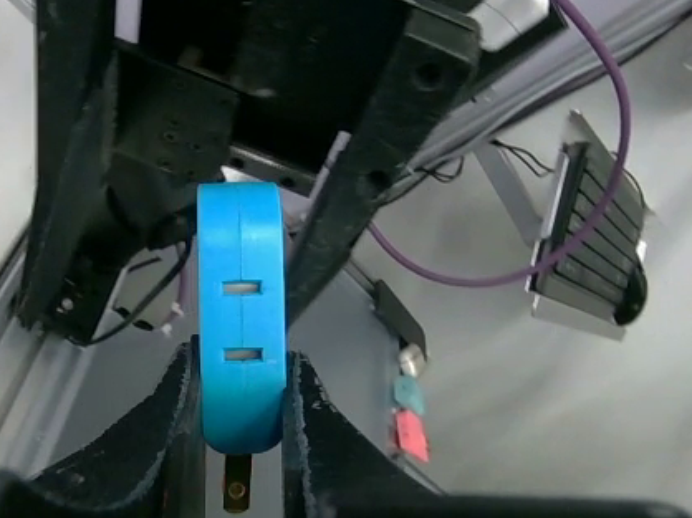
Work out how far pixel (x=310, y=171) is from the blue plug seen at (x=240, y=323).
11.1 centimetres

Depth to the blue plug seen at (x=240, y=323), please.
12.0 centimetres

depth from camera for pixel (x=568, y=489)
146.8 centimetres

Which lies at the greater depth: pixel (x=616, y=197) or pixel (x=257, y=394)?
pixel (x=616, y=197)

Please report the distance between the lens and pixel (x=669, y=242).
102.0 centimetres

